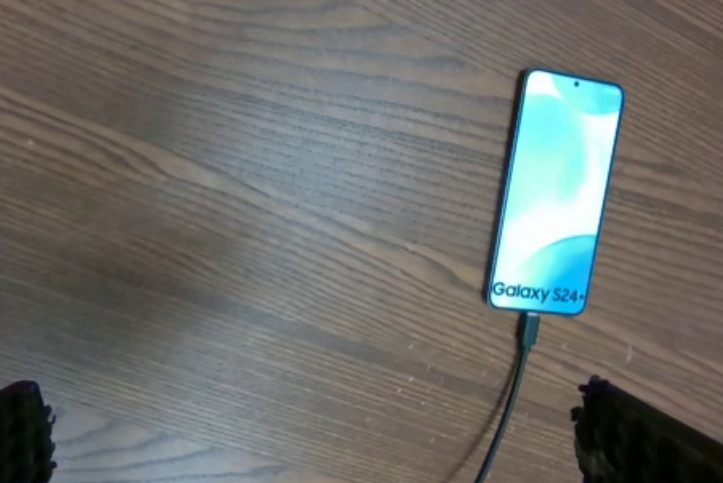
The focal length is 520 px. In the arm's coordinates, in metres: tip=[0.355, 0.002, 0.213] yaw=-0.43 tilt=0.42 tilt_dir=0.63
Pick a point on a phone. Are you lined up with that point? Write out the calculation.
Phone: pixel (571, 105)
Spot straight below the gripper: (217, 250)
Error right in the picture ≈ 0.226 m
Error up in the picture ≈ 0.094 m
Picture right, in the arm's axes = (cos(yaw), sin(yaw)) = (cos(-0.43), sin(-0.43)) = (0.909, -0.417)
Picture up, in the arm's axes = (-sin(yaw), cos(yaw)) = (0.417, 0.909)
Move = error right · picture right + error up · picture up = 0.226 · (0.909, -0.417) + 0.094 · (0.417, 0.909) = (0.245, -0.009) m
Target = tip + move = (0.355, 0.002) + (0.245, -0.009) = (0.600, -0.007) m
Distance to move = √(0.245² + (-0.009)²) = 0.245 m
Lined up (within 0.02 m)? 0.245 ≥ 0.02, so no
